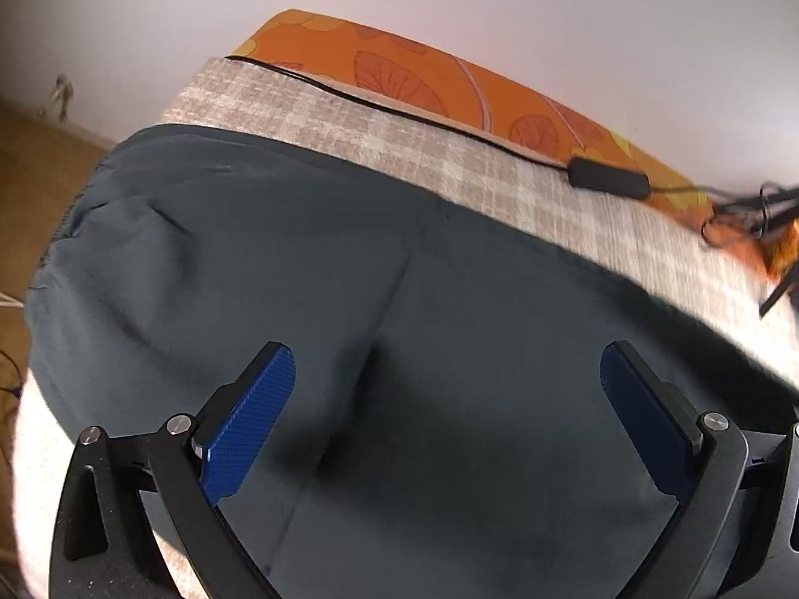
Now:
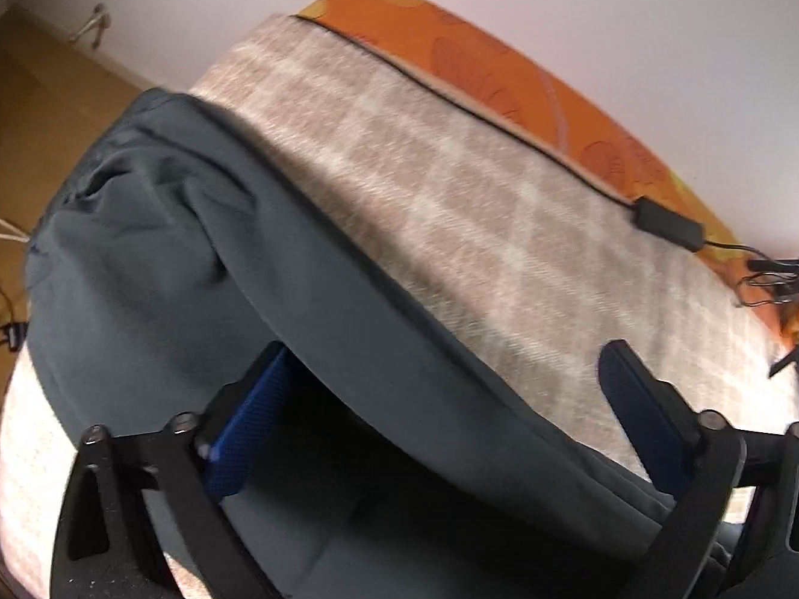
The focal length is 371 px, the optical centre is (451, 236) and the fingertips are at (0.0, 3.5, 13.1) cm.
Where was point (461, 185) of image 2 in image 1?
[385, 173]
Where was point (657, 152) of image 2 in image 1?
[591, 116]
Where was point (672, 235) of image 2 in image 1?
[615, 188]
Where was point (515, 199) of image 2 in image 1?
[438, 178]
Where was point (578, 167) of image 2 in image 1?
[504, 141]
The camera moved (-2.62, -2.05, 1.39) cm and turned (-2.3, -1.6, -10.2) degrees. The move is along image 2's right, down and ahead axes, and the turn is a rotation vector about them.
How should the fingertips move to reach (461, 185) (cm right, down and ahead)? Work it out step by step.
Match in image 1: (385, 173)
Lens distortion: small
Without the rotation = (385, 173) rotated by (2.3, 1.6, 10.2) degrees = (409, 148)
Parallax in x = 409 - 461 = -52 px
Pixels from centre = 409 - 451 = -42 px
Depth = (focal length × move right - pixels from centre × move ahead) / parallax = (371 × (-2.62) - (-42) × 1.39) / (-52) = (-972.02 - (-58.38)) / (-52) = -913.64 / (-52) = 17.6 cm
Right of the camera = (x - centre x) × depth / focal length = (461 - 451) × 17.6 / 371 = 0.5 cm
Down from the camera = (y - centre y) × depth / focal length = (185 - 236) × 17.6 / 371 = -2.4 cm
From the fingertips = (right, down, depth) - fingertips = (0.5, -2.4, 17.6) - (0.0, 3.5, 13.1) = (0.5, -5.9, 4.5) cm
Would the fingertips close on that exact spot? no
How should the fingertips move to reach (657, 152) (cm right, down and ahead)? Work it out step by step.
Match in image 1: (591, 116)
Lens distortion: too large to triangulate
Depth by eye ≈ 26.0 cm
Right of the camera ≈ 16.6 cm
Down from the camera ≈ -6.8 cm
From the fingertips = (right, down, depth) - fingertips = (16.6, -6.8, 26.0) - (0.0, 3.5, 13.1) = (16.6, -10.3, 12.9) cm
Would the fingertips close on that exact spot? no
